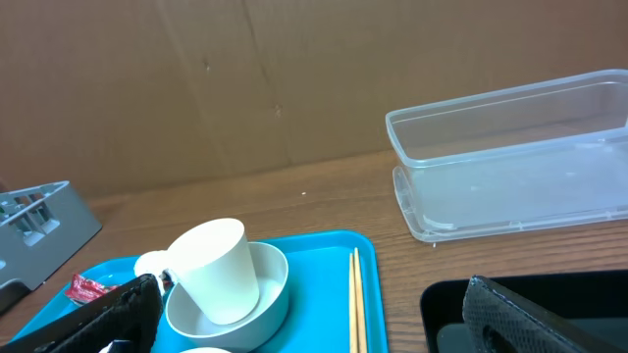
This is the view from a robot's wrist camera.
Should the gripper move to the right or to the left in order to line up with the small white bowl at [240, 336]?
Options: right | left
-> left
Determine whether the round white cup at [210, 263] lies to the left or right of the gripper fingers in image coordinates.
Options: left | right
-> left
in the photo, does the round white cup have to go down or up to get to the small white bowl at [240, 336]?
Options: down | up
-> down
